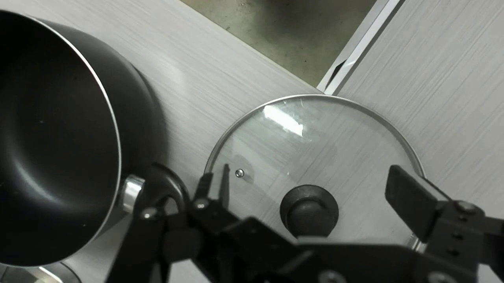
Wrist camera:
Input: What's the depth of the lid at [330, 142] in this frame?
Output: The camera sees the lid at [330, 142] at a depth of 313 mm.
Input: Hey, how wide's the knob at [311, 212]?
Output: The true width of the knob at [311, 212] is 58 mm.
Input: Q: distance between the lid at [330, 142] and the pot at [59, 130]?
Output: The lid at [330, 142] and the pot at [59, 130] are 333 mm apart.
